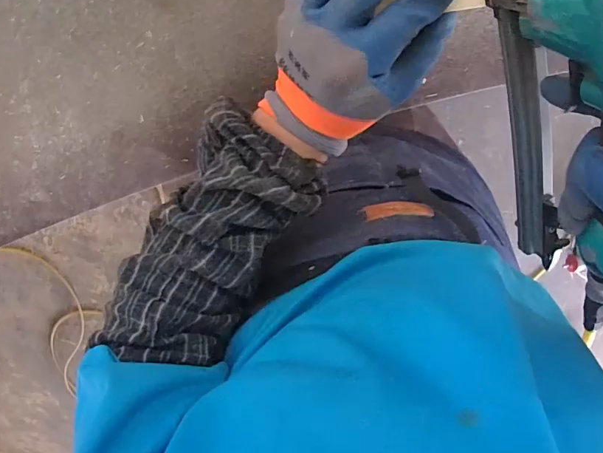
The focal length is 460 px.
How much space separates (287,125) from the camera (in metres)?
0.320

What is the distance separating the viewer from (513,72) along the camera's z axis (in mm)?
262

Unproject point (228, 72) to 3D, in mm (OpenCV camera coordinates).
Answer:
(-82, -166, 473)

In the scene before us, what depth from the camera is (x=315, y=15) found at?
0.259m

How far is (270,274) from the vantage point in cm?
37.2

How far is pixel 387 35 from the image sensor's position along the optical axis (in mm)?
251

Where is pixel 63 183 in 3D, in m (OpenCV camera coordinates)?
(-0.304, -0.053, 0.518)

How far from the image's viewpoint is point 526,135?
0.284 m

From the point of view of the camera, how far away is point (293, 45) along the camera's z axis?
279mm

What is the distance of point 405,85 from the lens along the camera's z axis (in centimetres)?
29.2

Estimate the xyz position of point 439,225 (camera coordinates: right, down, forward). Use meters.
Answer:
(0.119, -0.001, 0.380)

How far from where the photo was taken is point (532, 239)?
33.2cm
